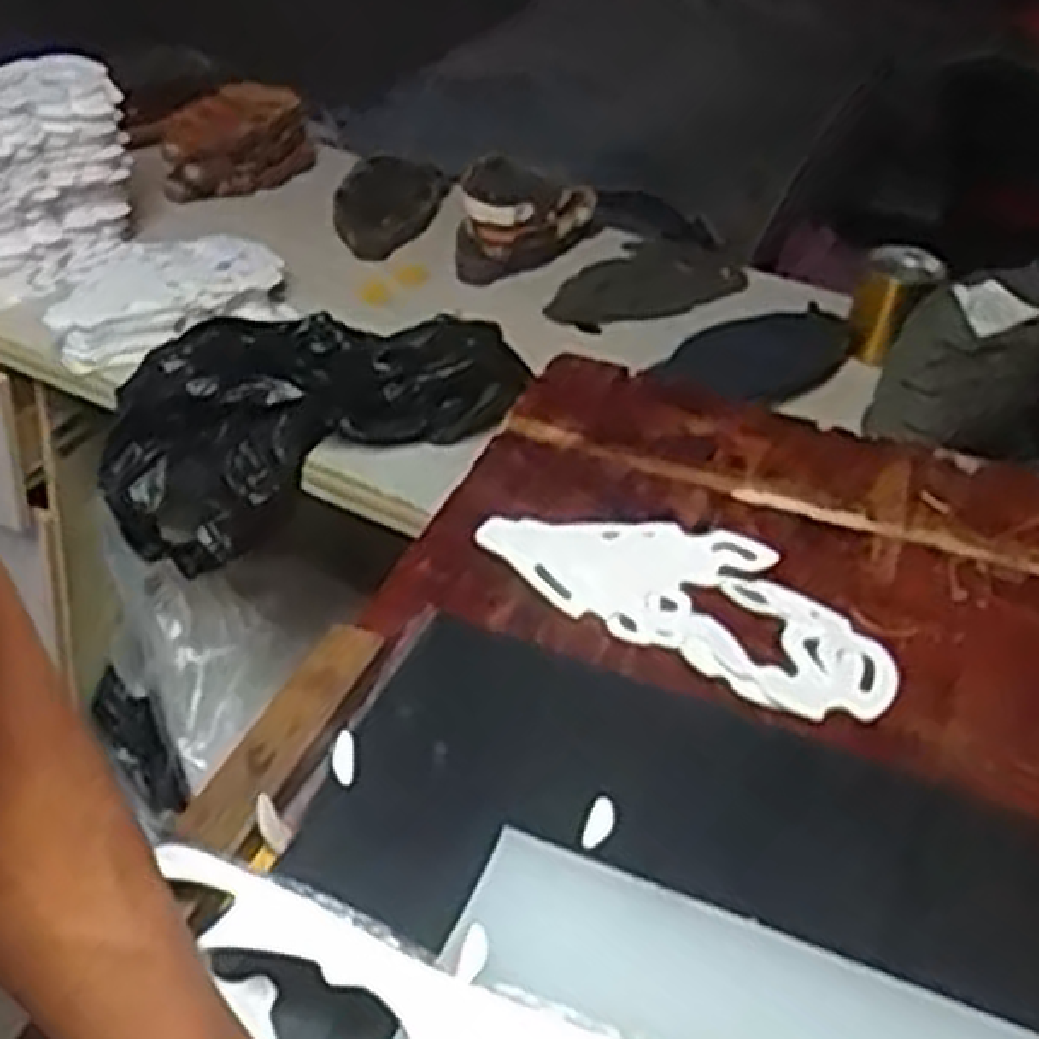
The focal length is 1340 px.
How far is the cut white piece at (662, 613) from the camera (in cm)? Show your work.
Edge pixels: (491, 517), (892, 704)
Real size ≈ 25.7 cm
Size in pixels = sqrt((892 - 491)^2 + (704 - 517)^2) = 442 px
Distance = focal length * real size / size in pixels = 1340 * 25.7 / 442 = 77.9 cm
